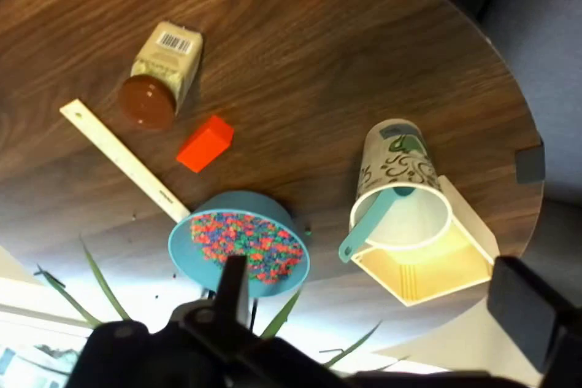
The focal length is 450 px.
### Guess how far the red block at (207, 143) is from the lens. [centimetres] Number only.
47.1

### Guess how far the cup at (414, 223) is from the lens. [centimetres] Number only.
43.9

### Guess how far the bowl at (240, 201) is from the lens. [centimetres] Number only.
51.7

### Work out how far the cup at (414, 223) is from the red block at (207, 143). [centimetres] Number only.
22.6

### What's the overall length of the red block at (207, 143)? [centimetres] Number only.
6.5

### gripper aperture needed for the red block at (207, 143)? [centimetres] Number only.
3.3

